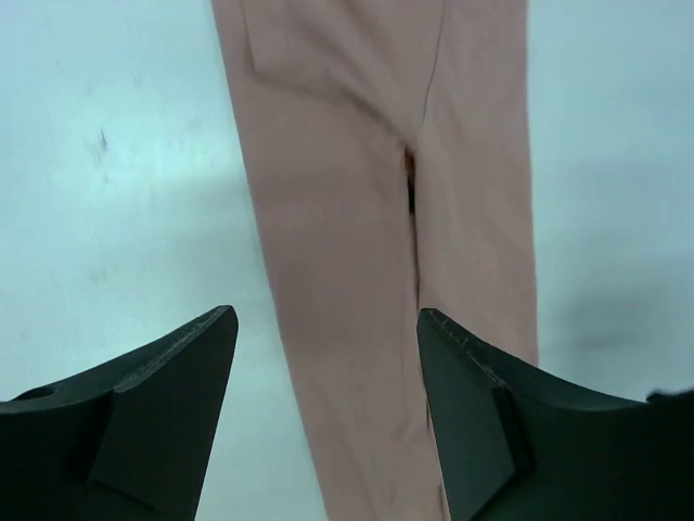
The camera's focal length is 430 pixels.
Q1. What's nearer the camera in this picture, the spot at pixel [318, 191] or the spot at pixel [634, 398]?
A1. spot at pixel [318, 191]

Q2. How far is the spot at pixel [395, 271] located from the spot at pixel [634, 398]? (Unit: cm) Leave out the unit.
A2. 31.9

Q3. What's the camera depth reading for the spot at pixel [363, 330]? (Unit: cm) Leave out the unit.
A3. 34.2

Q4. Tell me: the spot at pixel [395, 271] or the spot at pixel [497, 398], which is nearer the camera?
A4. spot at pixel [497, 398]

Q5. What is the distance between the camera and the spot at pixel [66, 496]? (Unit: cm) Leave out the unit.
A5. 6.4

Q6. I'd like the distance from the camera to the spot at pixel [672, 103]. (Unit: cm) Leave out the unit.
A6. 38.8

